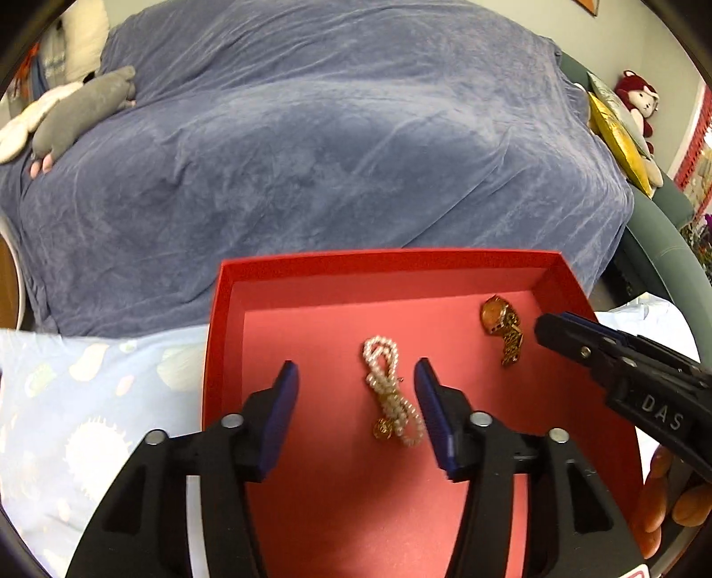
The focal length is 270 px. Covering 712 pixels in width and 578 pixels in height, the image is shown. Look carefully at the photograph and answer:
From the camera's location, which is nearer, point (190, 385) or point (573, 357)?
point (573, 357)

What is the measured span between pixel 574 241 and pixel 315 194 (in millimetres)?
746

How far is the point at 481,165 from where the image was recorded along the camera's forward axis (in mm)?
496

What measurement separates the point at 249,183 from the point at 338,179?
170mm

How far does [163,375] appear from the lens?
0.137 meters

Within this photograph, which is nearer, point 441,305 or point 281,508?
point 281,508

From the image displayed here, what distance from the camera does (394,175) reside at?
49.2 cm

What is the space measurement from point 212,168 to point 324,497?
532mm

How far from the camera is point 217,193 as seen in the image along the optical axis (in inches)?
18.14

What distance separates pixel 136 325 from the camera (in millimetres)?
590

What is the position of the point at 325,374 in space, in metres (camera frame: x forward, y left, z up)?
(0.156, 0.018, -0.044)

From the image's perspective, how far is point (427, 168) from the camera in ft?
1.605

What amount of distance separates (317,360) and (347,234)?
0.430m

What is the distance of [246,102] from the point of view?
0.438 meters

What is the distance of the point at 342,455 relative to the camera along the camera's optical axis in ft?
0.428

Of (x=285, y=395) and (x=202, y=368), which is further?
(x=202, y=368)

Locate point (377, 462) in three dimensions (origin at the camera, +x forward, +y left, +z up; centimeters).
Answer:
(13.0, -1.0, -8.8)
